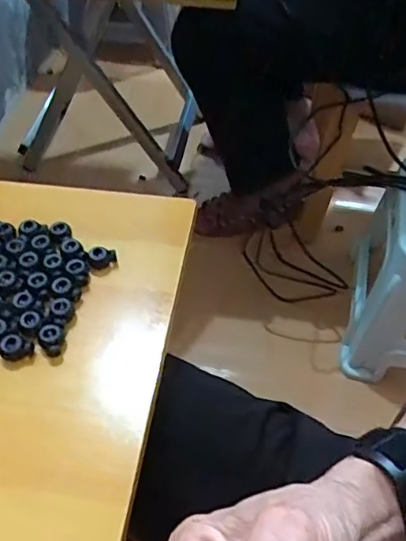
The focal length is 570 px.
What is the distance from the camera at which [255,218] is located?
1.129 metres

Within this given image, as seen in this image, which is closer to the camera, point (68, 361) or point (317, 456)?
point (68, 361)

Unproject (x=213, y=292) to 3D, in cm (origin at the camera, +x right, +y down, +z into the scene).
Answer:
(1.9, 3.9, 101.7)

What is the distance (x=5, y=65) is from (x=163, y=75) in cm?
38.1

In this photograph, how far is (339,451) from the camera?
43.4 centimetres

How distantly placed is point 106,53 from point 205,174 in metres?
0.427

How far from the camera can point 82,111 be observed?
131.8cm

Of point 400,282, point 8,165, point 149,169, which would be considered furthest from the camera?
point 8,165

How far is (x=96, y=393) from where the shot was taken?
375 millimetres

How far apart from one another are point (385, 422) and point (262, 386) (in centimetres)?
20.7

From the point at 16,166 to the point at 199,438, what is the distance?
111.7cm

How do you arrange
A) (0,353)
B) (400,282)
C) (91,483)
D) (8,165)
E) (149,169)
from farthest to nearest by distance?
(8,165) > (149,169) > (400,282) > (0,353) > (91,483)

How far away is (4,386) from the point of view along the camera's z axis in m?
0.382

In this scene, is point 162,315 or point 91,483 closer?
point 91,483

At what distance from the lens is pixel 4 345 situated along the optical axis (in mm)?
390

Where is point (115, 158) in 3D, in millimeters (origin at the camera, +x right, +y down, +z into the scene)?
(-195, -251, 1265)

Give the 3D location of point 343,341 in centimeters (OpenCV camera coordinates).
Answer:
(23.9, 12.2, 95.8)

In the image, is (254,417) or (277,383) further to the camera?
(277,383)

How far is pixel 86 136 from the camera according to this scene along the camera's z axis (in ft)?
4.522

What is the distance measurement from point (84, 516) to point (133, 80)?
1.375m

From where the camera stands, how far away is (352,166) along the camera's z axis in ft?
3.328

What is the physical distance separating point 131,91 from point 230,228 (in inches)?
25.76

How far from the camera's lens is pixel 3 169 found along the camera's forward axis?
1373 mm
